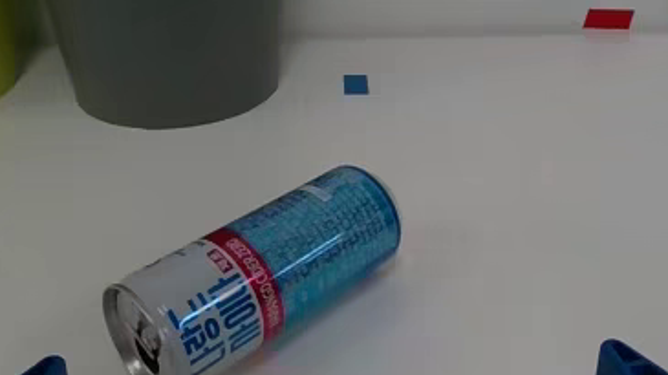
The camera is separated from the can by 27 cm.
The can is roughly 5 cm across.
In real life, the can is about 14 cm long.
